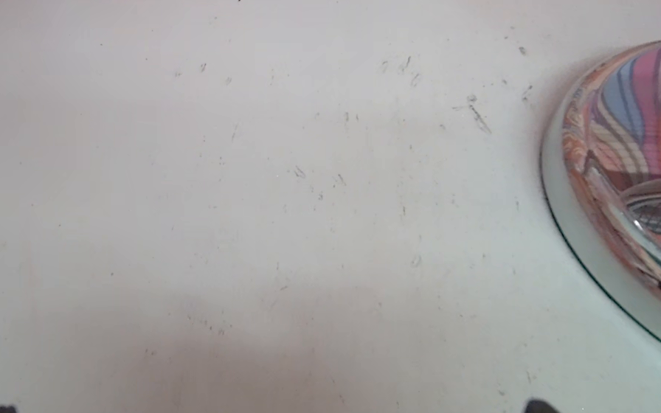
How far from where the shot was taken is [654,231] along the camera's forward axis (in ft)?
0.621

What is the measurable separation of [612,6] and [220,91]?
0.710ft

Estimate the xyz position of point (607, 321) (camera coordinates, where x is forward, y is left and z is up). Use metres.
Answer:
(0.187, -0.091, -0.035)

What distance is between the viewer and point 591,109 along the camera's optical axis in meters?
0.223

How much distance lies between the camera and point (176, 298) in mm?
185

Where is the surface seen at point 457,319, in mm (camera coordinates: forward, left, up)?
(185, -42, -36)

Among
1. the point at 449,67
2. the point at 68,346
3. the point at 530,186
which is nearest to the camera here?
the point at 68,346

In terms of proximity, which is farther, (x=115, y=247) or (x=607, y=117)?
(x=607, y=117)

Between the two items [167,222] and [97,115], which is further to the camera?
[97,115]

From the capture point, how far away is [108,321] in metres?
0.179

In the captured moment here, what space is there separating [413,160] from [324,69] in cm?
6.9

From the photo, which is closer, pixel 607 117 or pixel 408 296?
pixel 408 296

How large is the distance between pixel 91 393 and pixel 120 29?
196 millimetres

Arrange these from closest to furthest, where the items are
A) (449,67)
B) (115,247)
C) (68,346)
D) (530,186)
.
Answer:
(68,346) < (115,247) < (530,186) < (449,67)

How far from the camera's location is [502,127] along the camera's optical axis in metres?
0.235

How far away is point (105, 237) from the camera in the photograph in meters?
0.198

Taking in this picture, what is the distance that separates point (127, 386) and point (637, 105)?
0.225m

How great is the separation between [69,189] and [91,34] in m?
0.110

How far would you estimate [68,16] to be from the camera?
0.917 feet

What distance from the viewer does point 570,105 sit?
226 mm

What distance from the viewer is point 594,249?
0.193 meters

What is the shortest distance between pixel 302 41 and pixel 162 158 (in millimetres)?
101

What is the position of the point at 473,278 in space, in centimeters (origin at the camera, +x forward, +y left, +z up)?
(19.4, -5.0, -2.3)
